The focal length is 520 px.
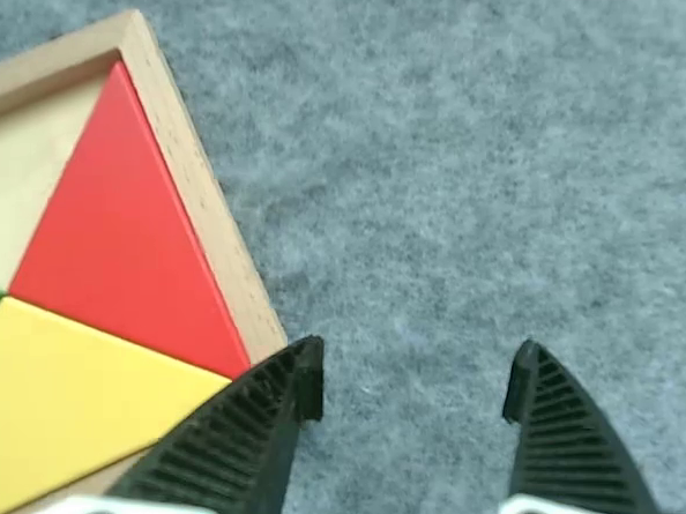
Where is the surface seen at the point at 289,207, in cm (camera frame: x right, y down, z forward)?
(-1.5, -1.4, 14.5)

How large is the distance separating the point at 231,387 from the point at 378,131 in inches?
3.32

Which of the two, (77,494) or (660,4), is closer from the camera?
(77,494)

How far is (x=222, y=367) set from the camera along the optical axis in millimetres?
130

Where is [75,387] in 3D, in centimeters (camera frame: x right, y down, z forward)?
(-6.5, 3.2, 13.0)

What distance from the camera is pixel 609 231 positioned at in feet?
0.465

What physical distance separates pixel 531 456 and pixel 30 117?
0.502 ft

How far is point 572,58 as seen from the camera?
0.492ft

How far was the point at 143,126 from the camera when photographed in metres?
0.141

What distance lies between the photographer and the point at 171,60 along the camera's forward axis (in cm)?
15.4

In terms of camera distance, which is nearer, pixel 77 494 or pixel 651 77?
pixel 77 494

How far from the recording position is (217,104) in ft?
0.495

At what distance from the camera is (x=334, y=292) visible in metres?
0.141

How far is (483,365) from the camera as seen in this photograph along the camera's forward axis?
0.137 meters

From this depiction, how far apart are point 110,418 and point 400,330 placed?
2.96 inches

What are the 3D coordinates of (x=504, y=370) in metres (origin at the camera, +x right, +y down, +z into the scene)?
(0.043, 0.030, 0.137)

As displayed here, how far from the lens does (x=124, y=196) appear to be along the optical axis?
137 mm

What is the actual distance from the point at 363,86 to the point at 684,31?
0.096m

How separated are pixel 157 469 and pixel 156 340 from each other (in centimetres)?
5.4

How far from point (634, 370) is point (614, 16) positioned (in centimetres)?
10.2
